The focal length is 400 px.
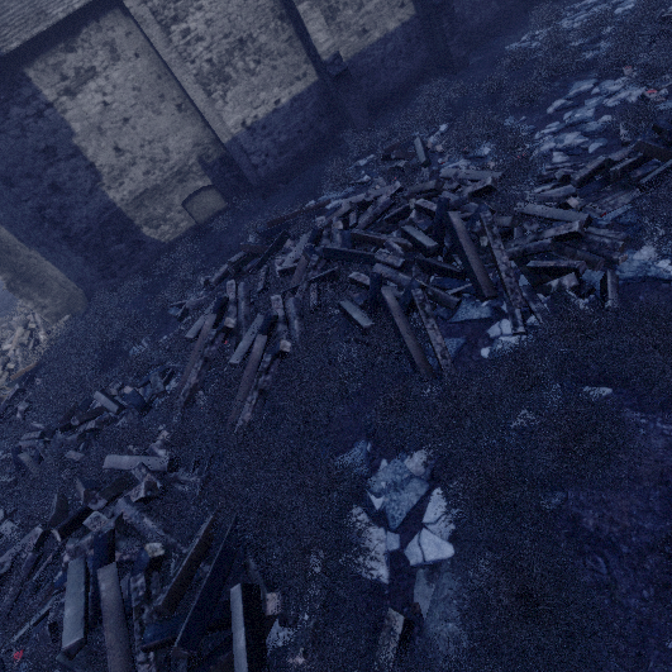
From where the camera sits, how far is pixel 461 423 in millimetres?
4498

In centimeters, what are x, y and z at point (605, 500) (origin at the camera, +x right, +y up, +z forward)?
(242, -147, 355)

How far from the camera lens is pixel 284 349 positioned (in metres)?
6.75

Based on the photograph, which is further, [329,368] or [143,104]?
[143,104]

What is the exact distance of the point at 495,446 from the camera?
166 inches

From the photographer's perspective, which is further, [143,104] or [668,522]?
[143,104]

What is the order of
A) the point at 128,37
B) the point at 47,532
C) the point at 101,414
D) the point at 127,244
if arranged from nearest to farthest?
the point at 47,532 < the point at 101,414 < the point at 128,37 < the point at 127,244

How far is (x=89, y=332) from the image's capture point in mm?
13099

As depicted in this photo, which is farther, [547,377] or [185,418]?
[185,418]

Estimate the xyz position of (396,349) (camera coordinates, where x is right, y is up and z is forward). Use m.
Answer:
(0.90, -0.19, 5.82)

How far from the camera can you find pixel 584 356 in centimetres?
452

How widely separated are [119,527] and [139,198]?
38.7 feet

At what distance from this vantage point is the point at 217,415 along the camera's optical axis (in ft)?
22.0

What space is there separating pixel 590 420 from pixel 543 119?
7.87m

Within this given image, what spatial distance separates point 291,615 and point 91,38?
15331 mm

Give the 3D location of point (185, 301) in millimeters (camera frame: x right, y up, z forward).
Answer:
(-4072, 971, 11357)

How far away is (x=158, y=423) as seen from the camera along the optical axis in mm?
7674

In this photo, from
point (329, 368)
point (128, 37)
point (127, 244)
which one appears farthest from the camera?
point (127, 244)

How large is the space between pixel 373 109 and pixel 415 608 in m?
15.7

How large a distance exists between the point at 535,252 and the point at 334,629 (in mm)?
5031

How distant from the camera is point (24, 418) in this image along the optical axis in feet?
37.1

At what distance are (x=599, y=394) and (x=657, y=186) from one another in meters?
3.59

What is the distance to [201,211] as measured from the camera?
51.3ft
